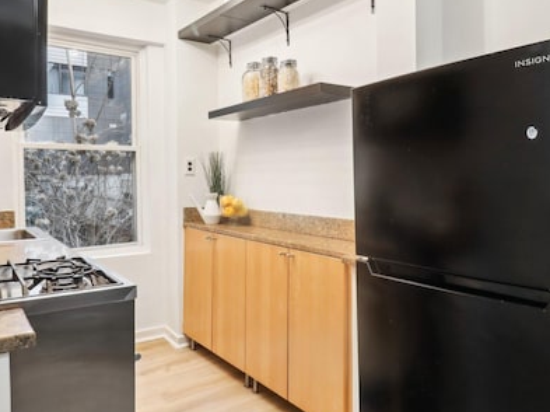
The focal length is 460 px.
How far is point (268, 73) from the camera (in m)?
2.87
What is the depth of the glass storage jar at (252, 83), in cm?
299.8
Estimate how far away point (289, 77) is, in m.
2.81
